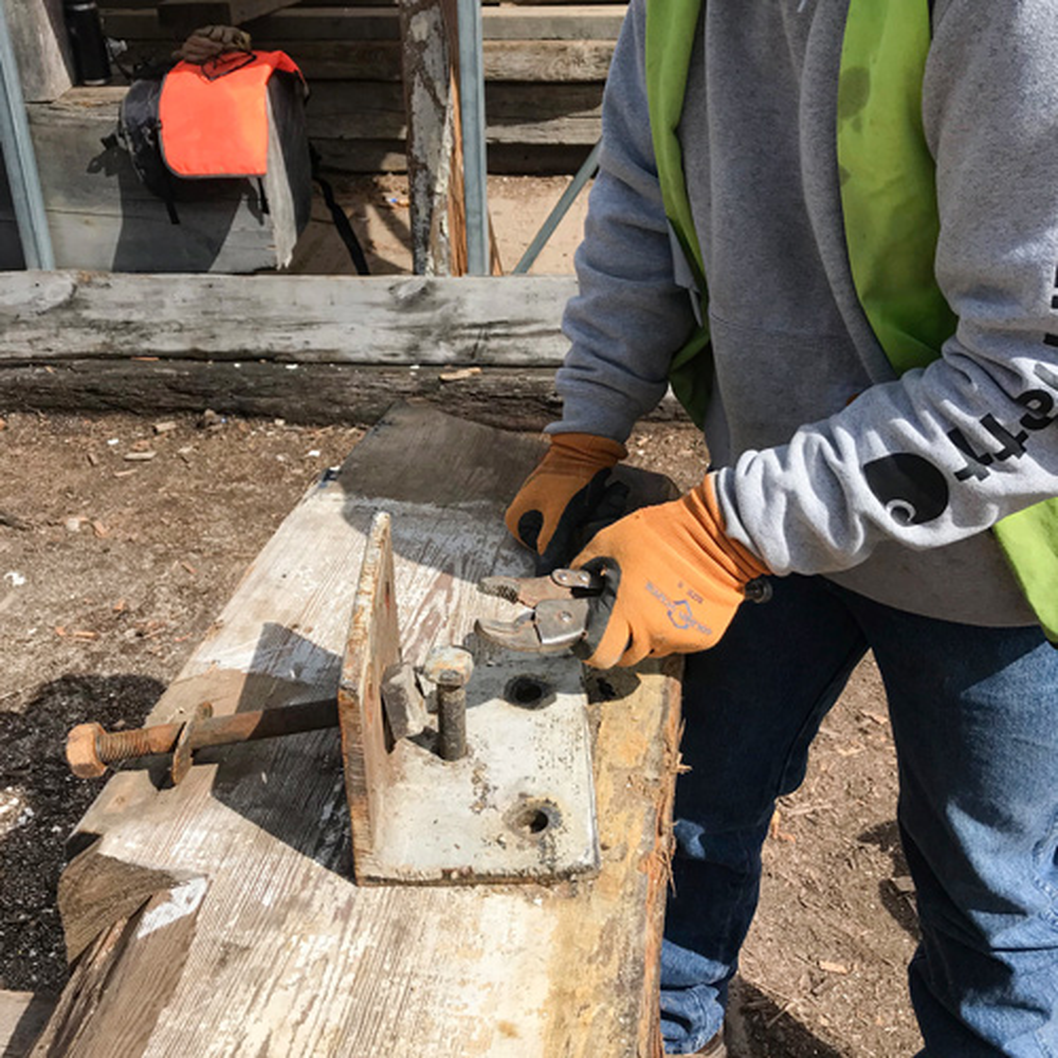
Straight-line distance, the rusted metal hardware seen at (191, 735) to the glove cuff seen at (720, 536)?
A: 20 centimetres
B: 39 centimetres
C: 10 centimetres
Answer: B
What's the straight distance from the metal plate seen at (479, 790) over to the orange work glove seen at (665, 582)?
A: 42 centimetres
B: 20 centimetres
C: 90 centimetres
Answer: B
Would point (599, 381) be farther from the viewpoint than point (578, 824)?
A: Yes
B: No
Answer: A
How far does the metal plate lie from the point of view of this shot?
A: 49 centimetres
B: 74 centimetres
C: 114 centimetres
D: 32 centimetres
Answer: C
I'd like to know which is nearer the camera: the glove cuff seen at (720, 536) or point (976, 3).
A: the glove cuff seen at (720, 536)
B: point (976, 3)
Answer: B
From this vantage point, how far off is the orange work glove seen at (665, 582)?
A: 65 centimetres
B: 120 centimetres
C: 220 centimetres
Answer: B
